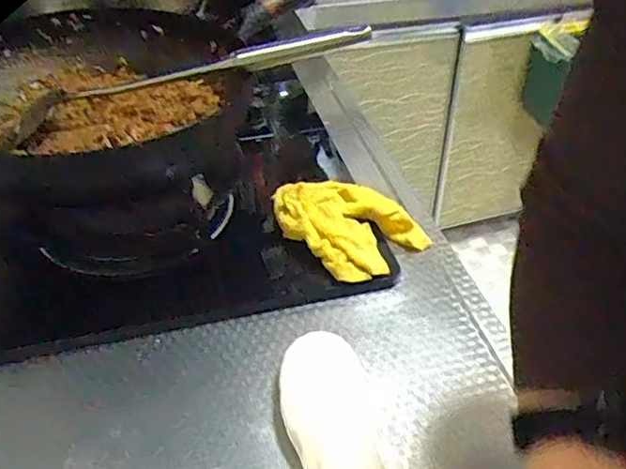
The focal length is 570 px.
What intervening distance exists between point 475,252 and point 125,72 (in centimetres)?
124.0

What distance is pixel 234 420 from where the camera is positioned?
1.468 ft

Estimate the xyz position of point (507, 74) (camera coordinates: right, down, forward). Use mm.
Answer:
(472, -389, 1391)

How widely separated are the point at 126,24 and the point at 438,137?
0.981m

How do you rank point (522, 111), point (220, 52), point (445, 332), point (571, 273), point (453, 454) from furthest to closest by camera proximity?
point (522, 111) > point (220, 52) > point (445, 332) > point (453, 454) > point (571, 273)

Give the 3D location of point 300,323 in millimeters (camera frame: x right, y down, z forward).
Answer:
(-11, 80, 520)

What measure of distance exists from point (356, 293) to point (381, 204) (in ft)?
0.374

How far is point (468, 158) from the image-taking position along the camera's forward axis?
153.2 cm

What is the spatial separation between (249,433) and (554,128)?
304 mm

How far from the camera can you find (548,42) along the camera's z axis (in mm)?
1248

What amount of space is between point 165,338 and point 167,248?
9.9cm

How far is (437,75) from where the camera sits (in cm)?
132.3

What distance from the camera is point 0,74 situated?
627mm

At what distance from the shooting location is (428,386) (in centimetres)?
46.3

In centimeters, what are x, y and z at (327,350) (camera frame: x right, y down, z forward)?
(1.2, 9.6, 47.7)

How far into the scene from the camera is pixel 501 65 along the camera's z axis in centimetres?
136.1

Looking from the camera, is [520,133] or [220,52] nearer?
[220,52]

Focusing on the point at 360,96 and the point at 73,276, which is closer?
the point at 73,276

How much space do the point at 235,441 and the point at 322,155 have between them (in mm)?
1573

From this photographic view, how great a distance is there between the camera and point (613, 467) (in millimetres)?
298

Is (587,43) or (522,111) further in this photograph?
(522,111)

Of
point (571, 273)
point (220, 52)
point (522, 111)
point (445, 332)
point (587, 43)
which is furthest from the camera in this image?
point (522, 111)

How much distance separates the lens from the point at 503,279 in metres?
1.638
